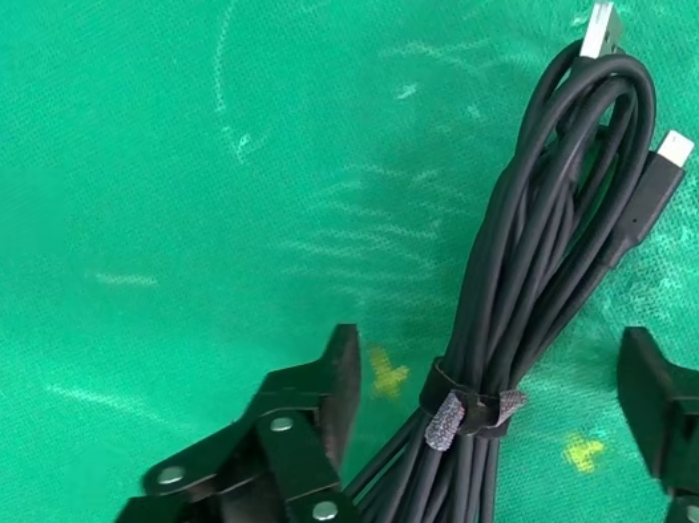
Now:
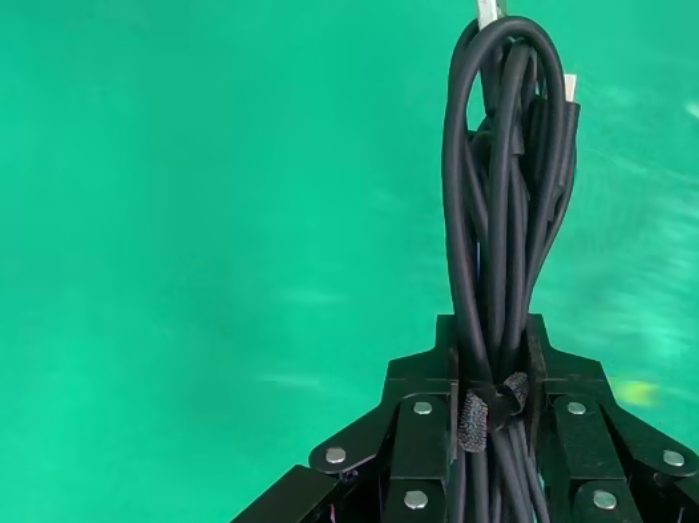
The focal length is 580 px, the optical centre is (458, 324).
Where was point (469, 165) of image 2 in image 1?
moved
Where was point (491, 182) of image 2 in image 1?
moved
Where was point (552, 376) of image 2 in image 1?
on the gripper
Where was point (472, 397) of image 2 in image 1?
moved
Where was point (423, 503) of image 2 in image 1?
on the gripper
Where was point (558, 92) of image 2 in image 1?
moved
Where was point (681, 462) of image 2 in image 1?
on the gripper
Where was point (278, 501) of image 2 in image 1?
on the gripper
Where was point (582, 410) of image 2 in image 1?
on the gripper
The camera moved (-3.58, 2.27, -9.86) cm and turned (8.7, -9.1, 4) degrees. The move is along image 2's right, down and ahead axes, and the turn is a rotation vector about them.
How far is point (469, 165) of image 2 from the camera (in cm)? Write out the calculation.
Match in image 1: it moved, so can't triangulate
Depth ≈ 14.1 cm
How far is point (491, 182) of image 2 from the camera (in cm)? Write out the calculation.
Match in image 1: it moved, so can't triangulate
Depth ≈ 14.1 cm
